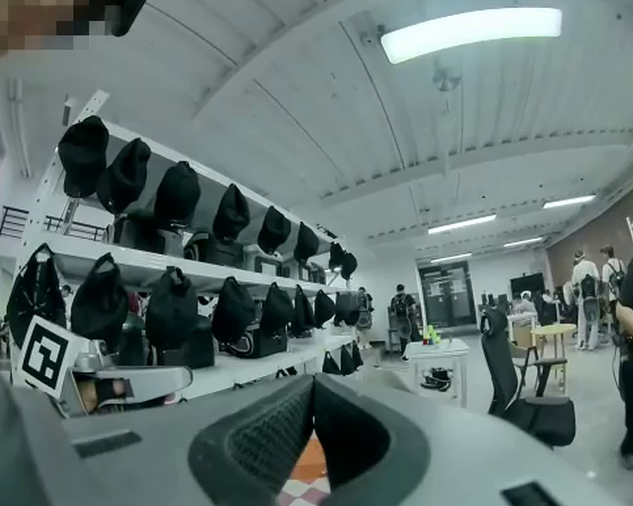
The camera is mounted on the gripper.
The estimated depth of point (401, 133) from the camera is 1.8 m.
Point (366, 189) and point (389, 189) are 0.3 m apart.
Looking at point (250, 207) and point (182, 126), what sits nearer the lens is point (250, 207).
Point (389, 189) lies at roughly 2.4 m from the camera.
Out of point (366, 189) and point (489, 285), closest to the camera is point (366, 189).
